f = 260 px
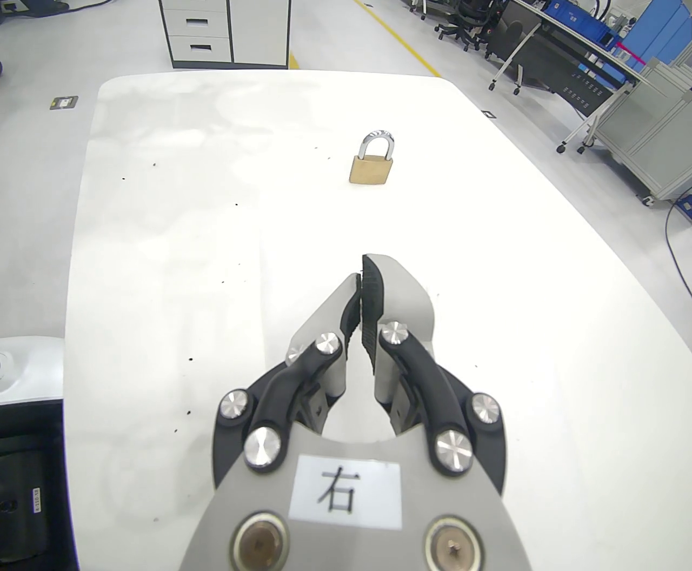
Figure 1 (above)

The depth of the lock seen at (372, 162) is 288 mm.
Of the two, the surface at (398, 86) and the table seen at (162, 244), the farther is the surface at (398, 86).
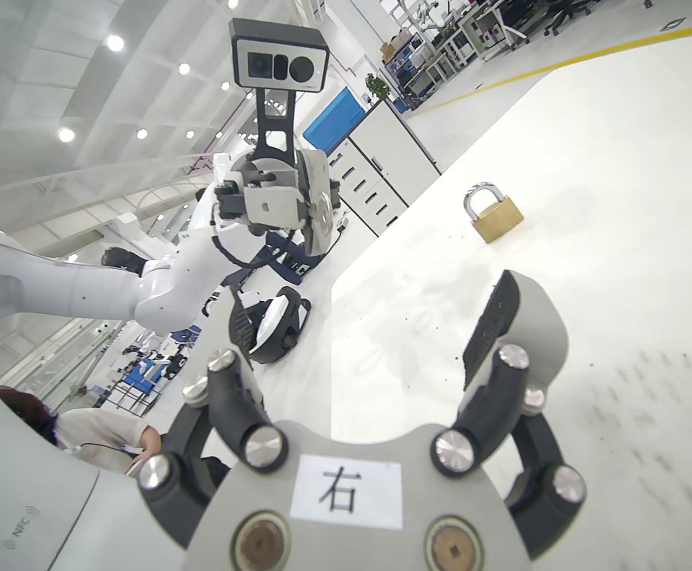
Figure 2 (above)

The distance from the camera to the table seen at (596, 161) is 245 mm.
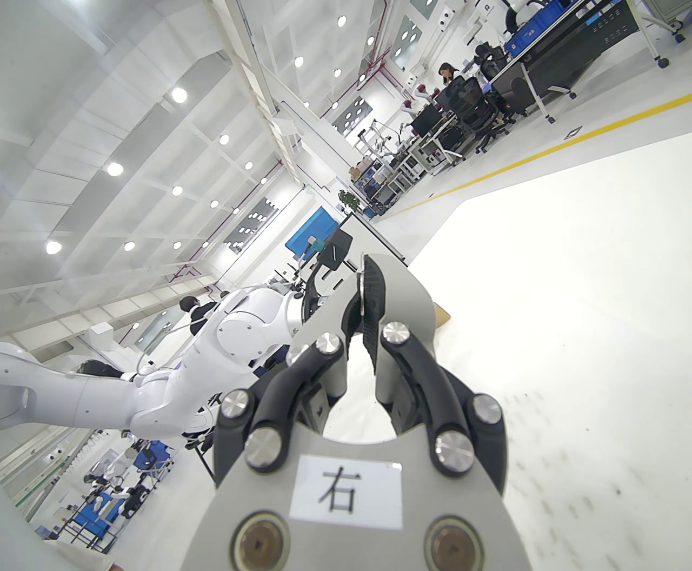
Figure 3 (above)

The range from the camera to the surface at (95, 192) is 3108 mm.
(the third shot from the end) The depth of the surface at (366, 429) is 177 mm.
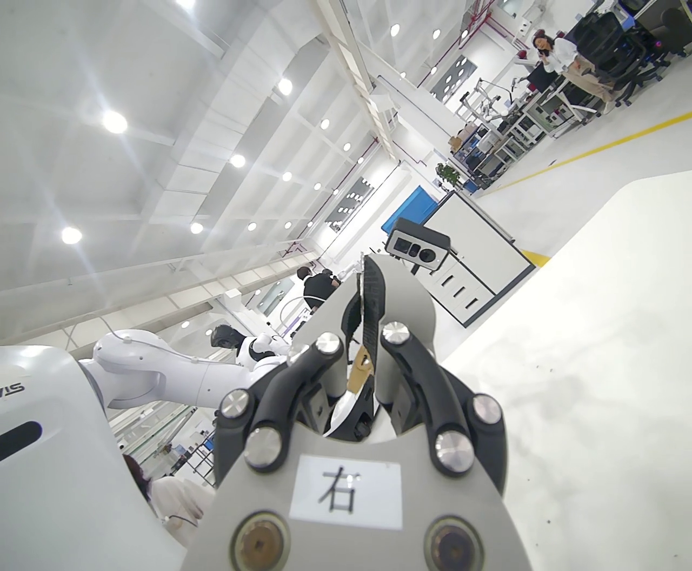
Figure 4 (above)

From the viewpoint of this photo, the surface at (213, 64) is 2682 mm away.
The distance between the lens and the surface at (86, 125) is 2159 mm.
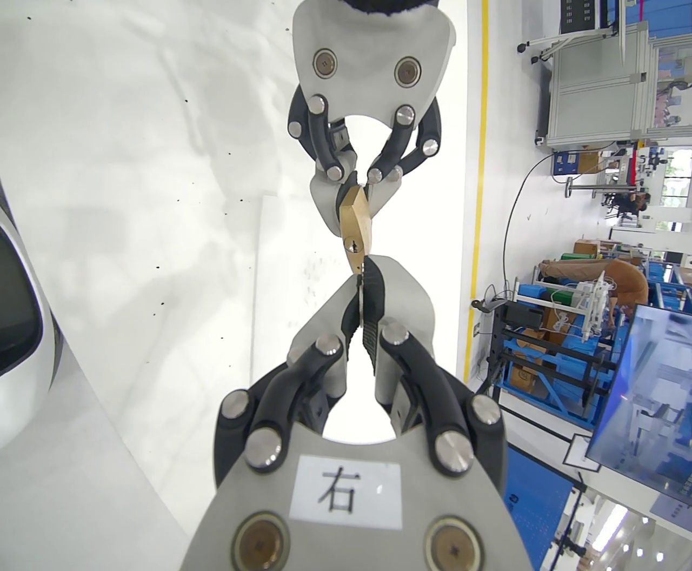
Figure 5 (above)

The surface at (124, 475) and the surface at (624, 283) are 4043 mm apart.
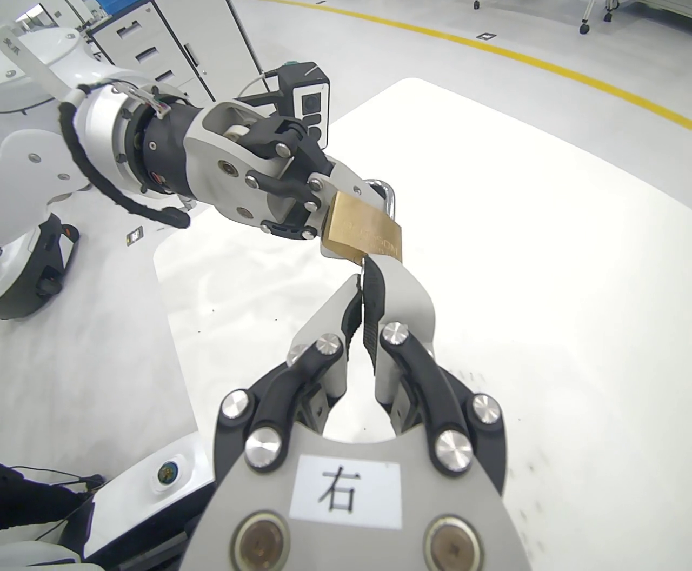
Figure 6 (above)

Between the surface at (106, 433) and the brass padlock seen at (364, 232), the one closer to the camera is the brass padlock seen at (364, 232).
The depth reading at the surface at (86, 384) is 1266 mm.
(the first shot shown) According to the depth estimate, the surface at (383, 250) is 264 mm from the camera.
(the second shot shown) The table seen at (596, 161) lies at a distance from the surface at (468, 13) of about 5820 mm.
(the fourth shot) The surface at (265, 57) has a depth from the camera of 2914 mm.
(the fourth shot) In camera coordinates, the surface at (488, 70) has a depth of 5660 mm.
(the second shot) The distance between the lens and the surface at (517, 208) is 292 mm.
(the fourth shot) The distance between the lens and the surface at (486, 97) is 5363 mm.
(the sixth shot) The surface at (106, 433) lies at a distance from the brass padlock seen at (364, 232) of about 1724 mm.
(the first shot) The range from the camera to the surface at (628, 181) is 2268 mm.
